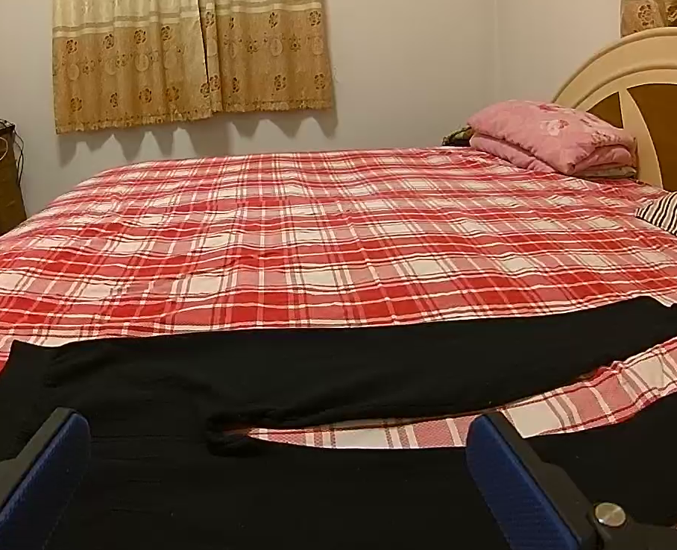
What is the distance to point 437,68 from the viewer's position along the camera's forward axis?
95.75 inches

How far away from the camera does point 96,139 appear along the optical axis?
2.318 m

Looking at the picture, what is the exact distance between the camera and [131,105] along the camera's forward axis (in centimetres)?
222.2

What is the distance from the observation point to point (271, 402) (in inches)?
16.03

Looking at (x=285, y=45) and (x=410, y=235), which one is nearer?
(x=410, y=235)

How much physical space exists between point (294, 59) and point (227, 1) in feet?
1.611

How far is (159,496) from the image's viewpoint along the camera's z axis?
0.994 feet

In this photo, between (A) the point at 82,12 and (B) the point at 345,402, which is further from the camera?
(A) the point at 82,12

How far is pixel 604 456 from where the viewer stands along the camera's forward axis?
1.104 ft

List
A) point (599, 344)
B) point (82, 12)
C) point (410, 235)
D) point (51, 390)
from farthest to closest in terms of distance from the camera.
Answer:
point (82, 12) → point (410, 235) → point (599, 344) → point (51, 390)

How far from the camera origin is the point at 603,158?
1322mm

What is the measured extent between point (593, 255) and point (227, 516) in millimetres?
755

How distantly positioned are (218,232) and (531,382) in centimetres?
62.6

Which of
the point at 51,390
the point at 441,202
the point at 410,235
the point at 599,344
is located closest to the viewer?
the point at 51,390

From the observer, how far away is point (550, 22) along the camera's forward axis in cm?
179.5

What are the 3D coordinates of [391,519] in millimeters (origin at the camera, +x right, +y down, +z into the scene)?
(44, 178, 302)

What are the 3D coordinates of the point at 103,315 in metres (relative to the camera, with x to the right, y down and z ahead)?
(-0.312, 0.054, 0.554)

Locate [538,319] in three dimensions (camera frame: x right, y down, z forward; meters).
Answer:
(0.261, 0.056, 0.554)

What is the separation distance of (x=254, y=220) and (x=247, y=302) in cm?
35.6

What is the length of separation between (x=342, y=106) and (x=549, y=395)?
231.5 cm

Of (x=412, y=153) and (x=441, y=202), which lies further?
(x=412, y=153)

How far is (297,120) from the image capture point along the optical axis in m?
2.475

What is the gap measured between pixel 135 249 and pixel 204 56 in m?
1.783
